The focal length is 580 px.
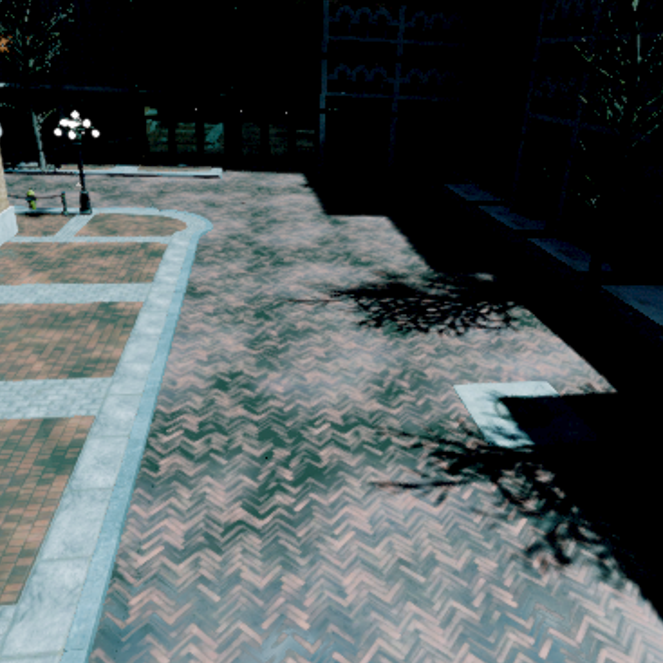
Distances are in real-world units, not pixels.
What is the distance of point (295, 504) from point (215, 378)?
12.8 ft

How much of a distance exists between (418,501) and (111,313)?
8843 mm

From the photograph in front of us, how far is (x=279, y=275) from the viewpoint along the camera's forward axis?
1703 cm

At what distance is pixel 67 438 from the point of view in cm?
950

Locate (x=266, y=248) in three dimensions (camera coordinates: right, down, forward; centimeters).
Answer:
(-218, -285, 1935)

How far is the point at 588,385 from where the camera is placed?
39.1ft

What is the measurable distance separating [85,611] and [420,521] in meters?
4.30

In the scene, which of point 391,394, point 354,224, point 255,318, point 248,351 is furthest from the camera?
point 354,224

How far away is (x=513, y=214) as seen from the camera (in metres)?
24.9

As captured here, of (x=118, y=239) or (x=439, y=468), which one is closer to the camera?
(x=439, y=468)

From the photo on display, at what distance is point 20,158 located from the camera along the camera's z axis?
1155 inches

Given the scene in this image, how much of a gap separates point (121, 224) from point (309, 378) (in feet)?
40.5

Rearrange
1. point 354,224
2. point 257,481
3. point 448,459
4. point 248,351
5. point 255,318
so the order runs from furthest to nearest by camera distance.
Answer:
point 354,224, point 255,318, point 248,351, point 448,459, point 257,481

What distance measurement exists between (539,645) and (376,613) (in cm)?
183

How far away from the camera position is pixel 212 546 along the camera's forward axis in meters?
7.76

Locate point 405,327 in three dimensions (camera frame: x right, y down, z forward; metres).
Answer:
(1.81, -0.13, 14.09)

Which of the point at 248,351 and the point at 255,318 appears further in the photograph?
the point at 255,318

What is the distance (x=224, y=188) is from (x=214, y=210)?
434cm

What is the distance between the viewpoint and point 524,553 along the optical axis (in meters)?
7.83

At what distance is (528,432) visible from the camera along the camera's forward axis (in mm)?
10303

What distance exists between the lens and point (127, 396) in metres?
10.6

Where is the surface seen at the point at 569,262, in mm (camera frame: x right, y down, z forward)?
(7921, -2324, 18894)
